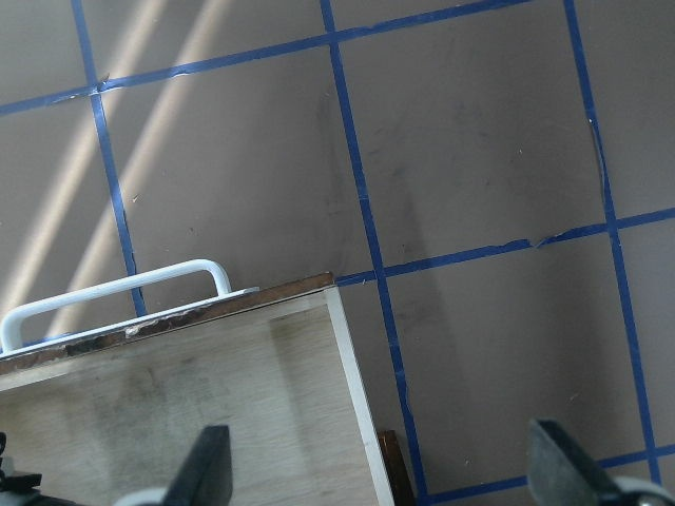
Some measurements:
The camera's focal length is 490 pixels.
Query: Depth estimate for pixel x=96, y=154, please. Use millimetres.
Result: ~483 mm
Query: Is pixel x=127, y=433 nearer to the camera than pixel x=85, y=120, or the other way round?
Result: pixel x=127, y=433
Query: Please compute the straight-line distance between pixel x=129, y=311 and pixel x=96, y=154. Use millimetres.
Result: ~159 mm
